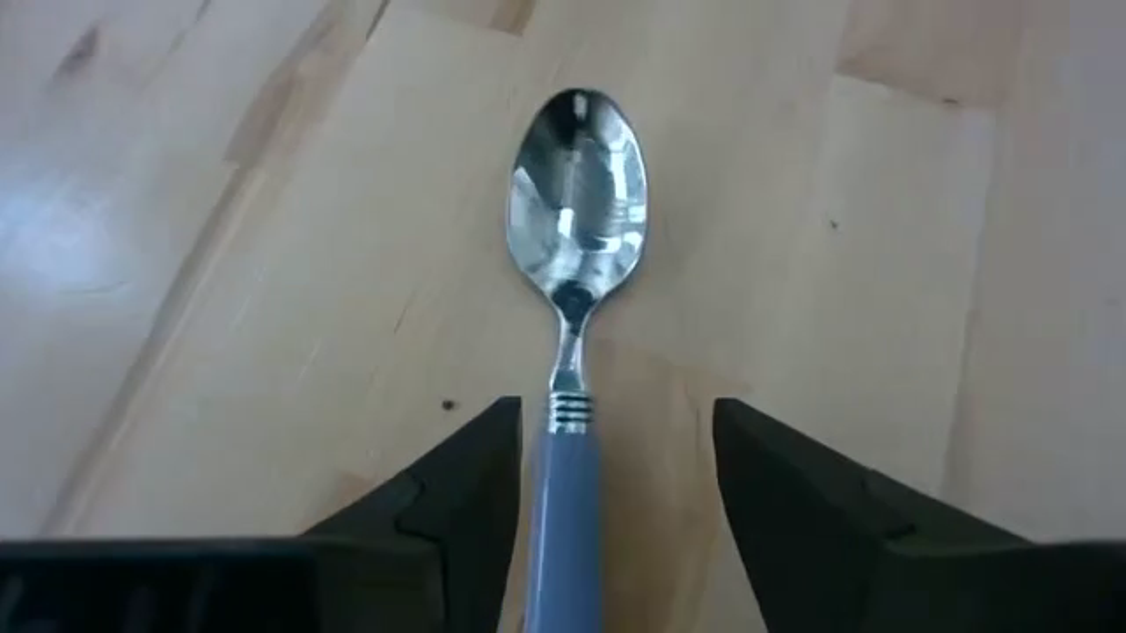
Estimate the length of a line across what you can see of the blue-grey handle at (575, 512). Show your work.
True size ≈ 1.3 cm
Endpoints: (535, 512), (599, 512)
Apparent size = 599 - 535 = 64 px
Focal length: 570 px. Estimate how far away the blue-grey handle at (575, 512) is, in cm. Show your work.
Depth = focal length * true size / apparent size = 570 * 1.3 / 64 = 11.6 cm
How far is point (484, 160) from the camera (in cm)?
15.4
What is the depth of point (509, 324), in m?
0.14
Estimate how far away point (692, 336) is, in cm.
13.6
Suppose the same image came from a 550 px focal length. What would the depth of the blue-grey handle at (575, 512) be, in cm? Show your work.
Depth = focal length * true size / apparent size = 550 * 1.3 / 64 = 11.2 cm
